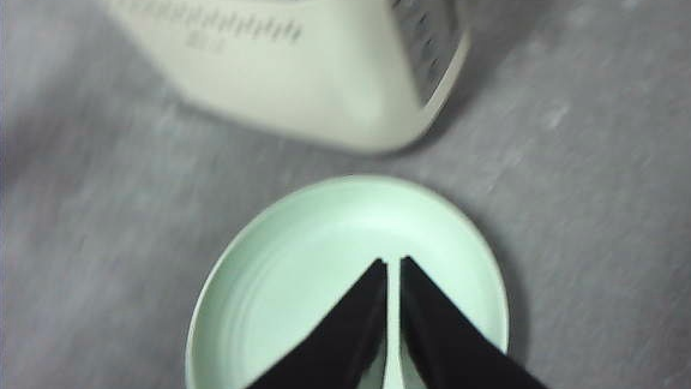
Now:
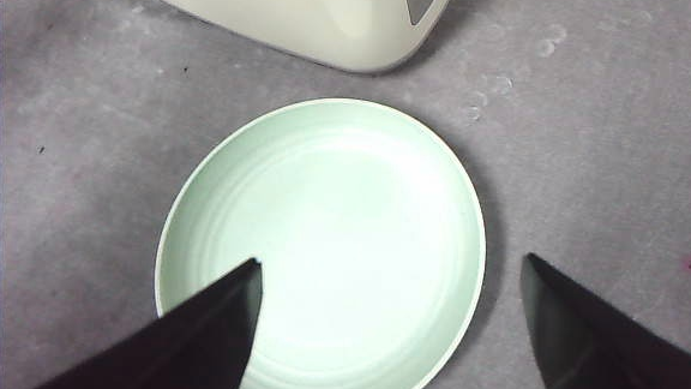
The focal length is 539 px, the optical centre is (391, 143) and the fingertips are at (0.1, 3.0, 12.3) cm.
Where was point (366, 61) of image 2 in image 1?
[381, 143]
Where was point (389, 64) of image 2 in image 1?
[403, 143]
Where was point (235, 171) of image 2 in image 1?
[261, 252]
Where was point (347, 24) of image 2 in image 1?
[360, 112]
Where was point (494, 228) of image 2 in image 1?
[516, 296]
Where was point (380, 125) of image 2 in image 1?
[398, 201]
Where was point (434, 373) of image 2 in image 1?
out of view
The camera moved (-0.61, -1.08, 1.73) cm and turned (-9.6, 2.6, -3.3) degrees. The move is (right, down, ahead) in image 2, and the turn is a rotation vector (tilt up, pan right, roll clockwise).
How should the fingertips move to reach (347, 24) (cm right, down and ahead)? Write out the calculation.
Same point in image 1: (360, 112)
Lens distortion: small
With the camera's turn undone = (360, 112) rotated by (9.6, -2.6, 3.3) degrees = (339, 17)
Parallax in x = 339 - 347 = -8 px, too small to triangulate
Depth ≈ 33.8 cm
Right of the camera = (x - centre x) · depth / focal length = (347 - 391) · 33.8 / 539 = -2.8 cm
Down from the camera = (y - centre y) · depth / focal length = (24 - 143) · 33.8 / 539 = -7.5 cm
Offset = (right, down, depth) - fingertips = (-2.8, -7.5, 33.8) - (0.1, 3.0, 12.3) = (-2.9, -10.5, 21.5) cm
Is that point where the fingertips would close? no
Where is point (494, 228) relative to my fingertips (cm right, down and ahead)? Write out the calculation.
Same point in image 1: (516, 296)
Lens distortion: small
With the camera's turn undone = (516, 296) rotated by (9.6, -2.6, 3.3) degrees = (481, 207)
Parallax in y = 207 - 228 = -21 px
Pixels from centre = 207 - 143 = 64 px
Depth = (focal length · move down - pixels from centre · move ahead) / parallax = (539 · (-1.08) - 64 · 1.73) / (-21) = (-582.12 - 110.72) / (-21) = -692.84 / (-21) = 33.0 cm
Right of the camera = (x - centre x) · depth / focal length = (494 - 391) · 33.0 / 539 = 6.3 cm
Down from the camera = (y - centre y) · depth / focal length = (228 - 143) · 33.0 / 539 = 5.2 cm
Offset = (right, down, depth) - fingertips = (6.3, 5.2, 33.0) - (0.1, 3.0, 12.3) = (6.2, 2.2, 20.7) cm
Is that point where the fingertips would close? no
